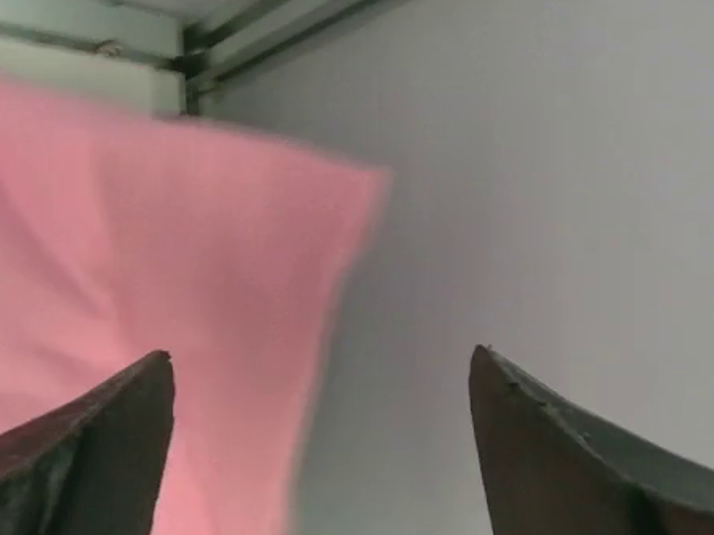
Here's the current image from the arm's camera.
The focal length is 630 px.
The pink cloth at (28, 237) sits 5.6 inches from the gripper's fingertips.
